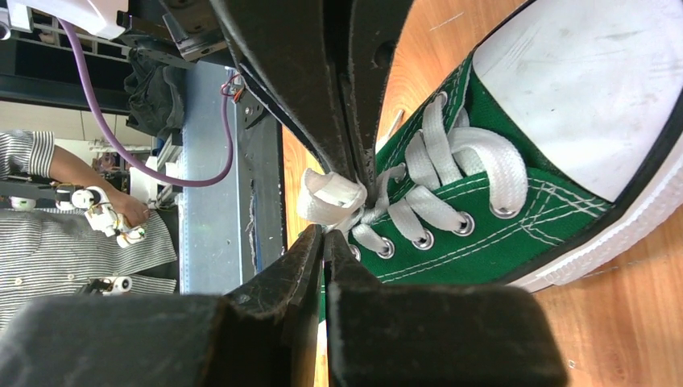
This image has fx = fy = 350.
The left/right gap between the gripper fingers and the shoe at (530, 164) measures 2.7 inches to the right.
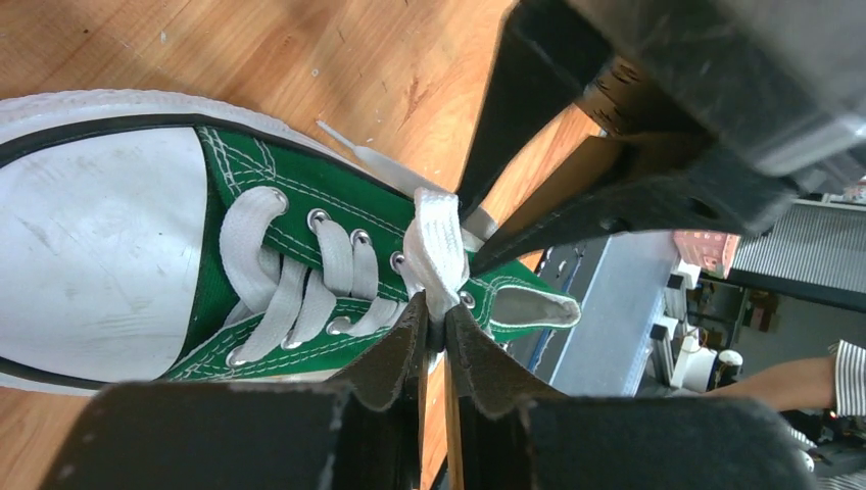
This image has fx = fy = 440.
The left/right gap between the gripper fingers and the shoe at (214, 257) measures 2.4 inches to the left.
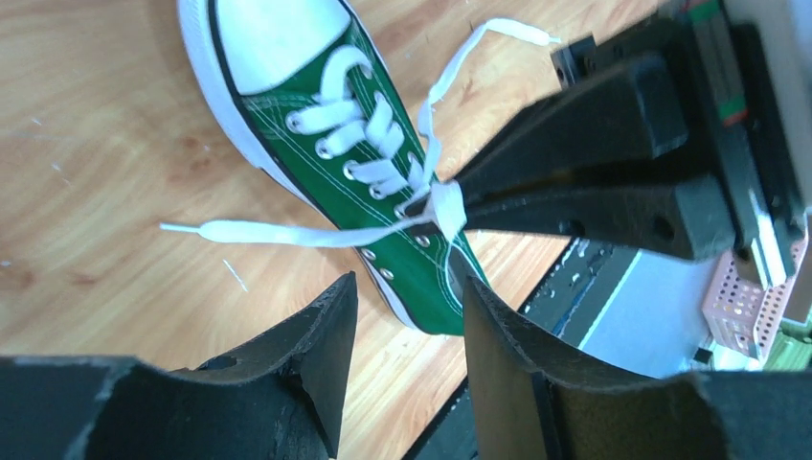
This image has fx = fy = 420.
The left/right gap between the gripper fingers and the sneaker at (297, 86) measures 2.0 inches to the left.
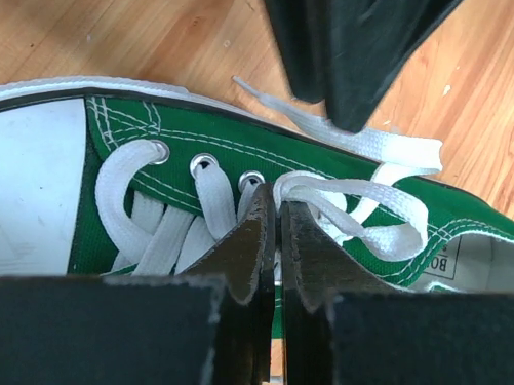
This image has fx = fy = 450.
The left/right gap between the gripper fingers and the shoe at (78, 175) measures 2.4 inches to the left.
